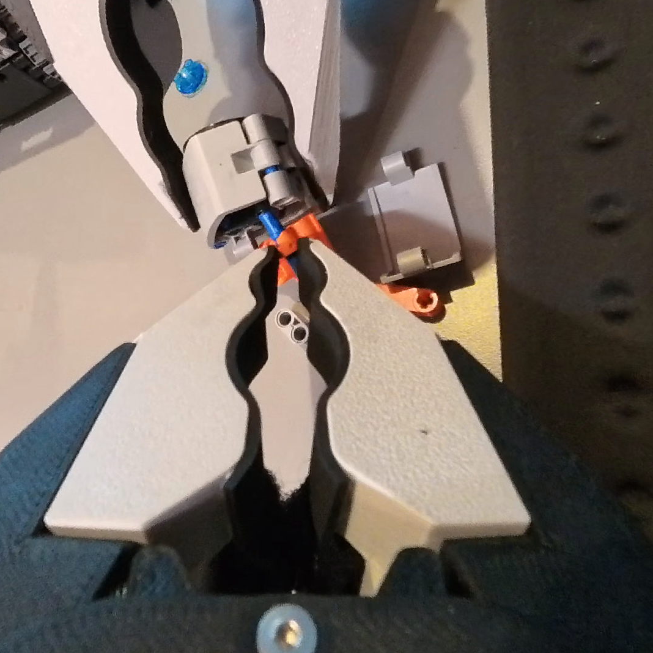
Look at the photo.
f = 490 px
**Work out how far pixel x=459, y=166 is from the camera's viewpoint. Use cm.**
Around 16.0 cm

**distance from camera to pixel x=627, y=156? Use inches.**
Around 4.9 in

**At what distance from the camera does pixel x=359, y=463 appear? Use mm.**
Around 73 mm

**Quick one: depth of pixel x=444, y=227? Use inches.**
Around 6.0 in

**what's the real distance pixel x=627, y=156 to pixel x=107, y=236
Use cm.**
Around 20.3 cm

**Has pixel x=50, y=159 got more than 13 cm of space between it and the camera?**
Yep

